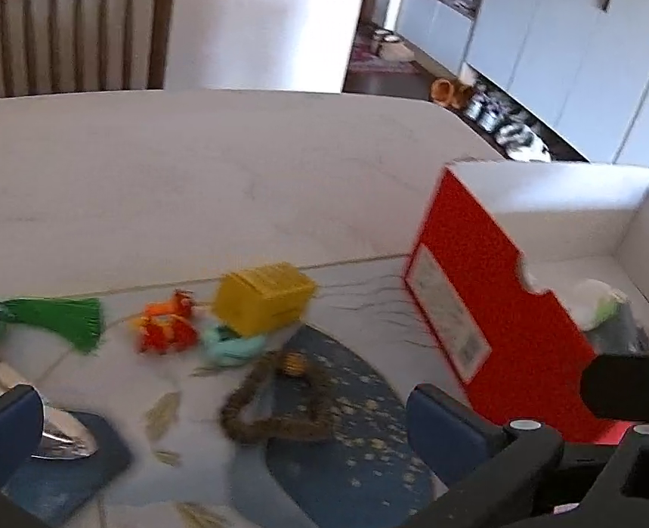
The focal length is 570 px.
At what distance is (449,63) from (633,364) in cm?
291.5

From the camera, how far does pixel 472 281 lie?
0.366 m

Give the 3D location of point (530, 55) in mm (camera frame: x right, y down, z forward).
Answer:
(952, -912, 2307)

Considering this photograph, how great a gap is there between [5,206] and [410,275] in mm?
330

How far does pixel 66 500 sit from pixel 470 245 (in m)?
0.287

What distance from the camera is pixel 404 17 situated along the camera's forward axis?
3015 mm

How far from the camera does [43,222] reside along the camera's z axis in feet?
1.326

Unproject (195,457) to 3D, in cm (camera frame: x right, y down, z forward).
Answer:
(-7.0, 10.9, 29.9)

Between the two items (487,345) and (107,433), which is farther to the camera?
(487,345)

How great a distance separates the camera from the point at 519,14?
2.287 metres

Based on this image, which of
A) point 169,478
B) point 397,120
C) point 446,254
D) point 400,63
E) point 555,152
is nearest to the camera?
point 169,478

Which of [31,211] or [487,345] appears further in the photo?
[31,211]

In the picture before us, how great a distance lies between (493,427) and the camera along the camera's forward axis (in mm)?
111

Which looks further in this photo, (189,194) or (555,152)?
(555,152)

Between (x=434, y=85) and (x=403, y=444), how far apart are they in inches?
101.93

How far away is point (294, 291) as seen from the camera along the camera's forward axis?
0.358 meters

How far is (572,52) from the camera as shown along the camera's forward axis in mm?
2093

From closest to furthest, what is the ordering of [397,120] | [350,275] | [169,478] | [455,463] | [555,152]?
[455,463] < [169,478] < [350,275] < [397,120] < [555,152]

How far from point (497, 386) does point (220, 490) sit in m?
0.183

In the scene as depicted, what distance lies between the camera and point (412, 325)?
1.371 ft

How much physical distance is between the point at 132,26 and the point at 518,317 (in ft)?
3.471

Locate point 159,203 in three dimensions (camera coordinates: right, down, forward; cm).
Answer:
(-13.6, -5.0, 45.3)

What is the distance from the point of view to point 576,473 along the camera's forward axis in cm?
8.9
